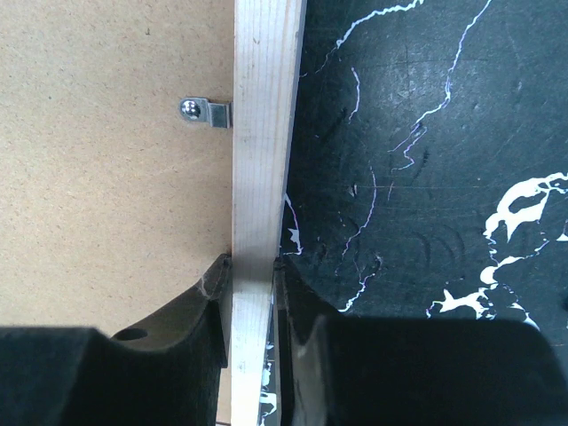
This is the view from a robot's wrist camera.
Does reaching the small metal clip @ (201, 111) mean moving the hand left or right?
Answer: left
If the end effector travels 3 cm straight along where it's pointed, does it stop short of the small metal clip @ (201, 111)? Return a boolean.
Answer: false
